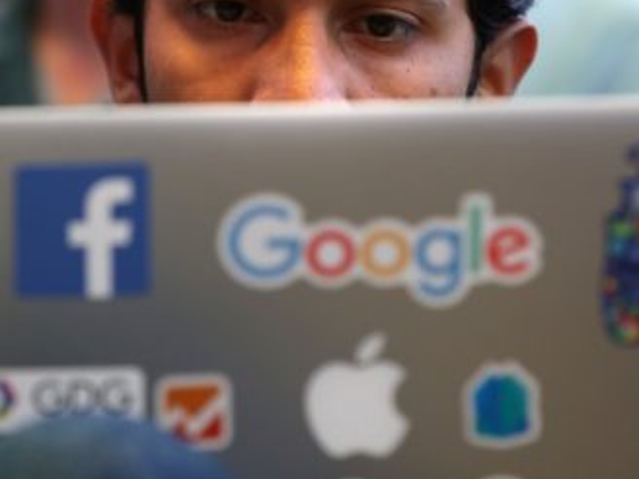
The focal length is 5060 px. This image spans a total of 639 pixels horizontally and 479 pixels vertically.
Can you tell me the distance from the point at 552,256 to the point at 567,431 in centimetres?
11

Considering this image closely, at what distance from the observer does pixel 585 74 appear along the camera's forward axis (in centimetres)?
701

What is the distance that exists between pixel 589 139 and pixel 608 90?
13.0ft

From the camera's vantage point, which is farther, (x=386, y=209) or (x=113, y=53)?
(x=113, y=53)

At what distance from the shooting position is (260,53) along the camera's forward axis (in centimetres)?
389

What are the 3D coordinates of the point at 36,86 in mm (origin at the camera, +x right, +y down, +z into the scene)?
(-378, -204, 6748)

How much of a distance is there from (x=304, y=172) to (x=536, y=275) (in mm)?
155

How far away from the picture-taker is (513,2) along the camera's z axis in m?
4.18

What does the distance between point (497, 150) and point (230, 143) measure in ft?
0.52

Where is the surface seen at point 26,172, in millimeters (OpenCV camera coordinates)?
(-174, -40, 3009)

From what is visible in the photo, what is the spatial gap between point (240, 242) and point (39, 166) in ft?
0.42

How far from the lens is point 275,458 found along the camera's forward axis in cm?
306

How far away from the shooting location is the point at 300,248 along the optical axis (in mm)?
3012

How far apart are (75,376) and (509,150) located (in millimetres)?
296

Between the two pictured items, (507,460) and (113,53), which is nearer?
(507,460)

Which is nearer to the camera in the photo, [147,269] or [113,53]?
[147,269]

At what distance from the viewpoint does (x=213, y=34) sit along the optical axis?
13.0 feet

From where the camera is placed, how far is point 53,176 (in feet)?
9.87

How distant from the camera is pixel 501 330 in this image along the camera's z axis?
3043 mm

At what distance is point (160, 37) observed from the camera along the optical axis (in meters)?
4.04

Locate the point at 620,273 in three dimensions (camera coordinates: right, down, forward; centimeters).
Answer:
(18, 2, 304)
